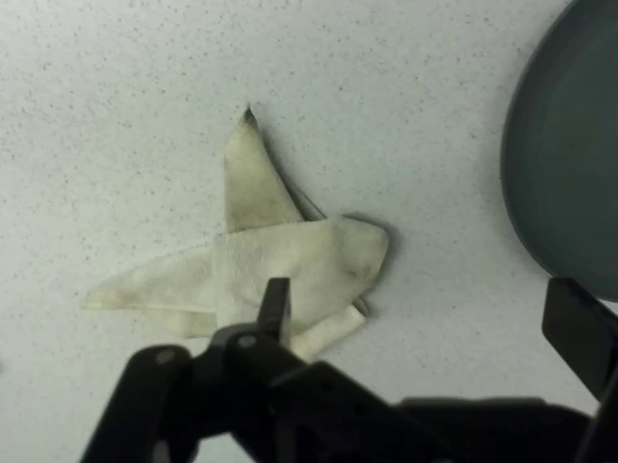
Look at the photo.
### Say the depth of point column 436, row 325.
Options: 29.4 inches | 15.5 inches | 8.2 inches
15.5 inches

### From the camera's point of view, is point column 162, row 43 more than 24 inches away?
Options: No | Yes
No

### Depth to the round dark grey-green plate at pixel column 617, row 148, please.
Options: 25.8 inches | 12.9 inches | 103.7 inches | 51.7 inches
12.9 inches

### Let me know the depth of the cream cloth at pixel column 283, row 263.
Options: 13.8 inches | 29.1 inches
13.8 inches

